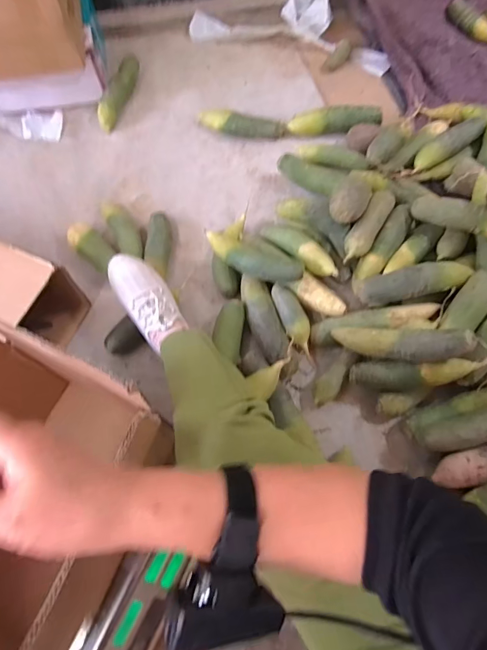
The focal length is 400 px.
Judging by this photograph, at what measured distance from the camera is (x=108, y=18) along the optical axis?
1166 millimetres

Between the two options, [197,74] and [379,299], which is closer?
[379,299]

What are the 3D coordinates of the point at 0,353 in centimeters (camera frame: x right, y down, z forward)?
(-28.5, 3.2, 47.3)

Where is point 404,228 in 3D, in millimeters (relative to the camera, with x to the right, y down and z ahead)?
(339, -203, 823)

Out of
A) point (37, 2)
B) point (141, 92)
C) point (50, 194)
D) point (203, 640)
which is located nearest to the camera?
point (203, 640)

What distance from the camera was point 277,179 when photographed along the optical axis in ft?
3.279

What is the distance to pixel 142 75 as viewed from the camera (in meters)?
1.123

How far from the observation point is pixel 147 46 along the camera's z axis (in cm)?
116.2

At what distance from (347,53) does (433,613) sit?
1.360 metres

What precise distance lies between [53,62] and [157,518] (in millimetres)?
1040

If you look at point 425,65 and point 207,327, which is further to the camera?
point 425,65

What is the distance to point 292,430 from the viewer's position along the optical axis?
709 mm

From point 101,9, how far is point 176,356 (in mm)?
1155

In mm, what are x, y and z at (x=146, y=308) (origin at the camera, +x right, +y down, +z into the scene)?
(-175, -31, 717)

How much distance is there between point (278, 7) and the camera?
1193 mm

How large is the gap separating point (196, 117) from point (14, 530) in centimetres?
107.4

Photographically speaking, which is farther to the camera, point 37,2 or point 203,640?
point 37,2

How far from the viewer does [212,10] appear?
1193mm

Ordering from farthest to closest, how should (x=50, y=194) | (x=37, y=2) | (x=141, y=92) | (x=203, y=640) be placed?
(x=141, y=92) → (x=50, y=194) → (x=37, y=2) → (x=203, y=640)

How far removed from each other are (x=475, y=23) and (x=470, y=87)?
233 mm

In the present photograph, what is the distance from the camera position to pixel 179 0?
1.204 m

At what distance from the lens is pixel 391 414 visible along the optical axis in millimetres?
747

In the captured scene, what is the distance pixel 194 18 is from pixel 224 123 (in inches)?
18.30
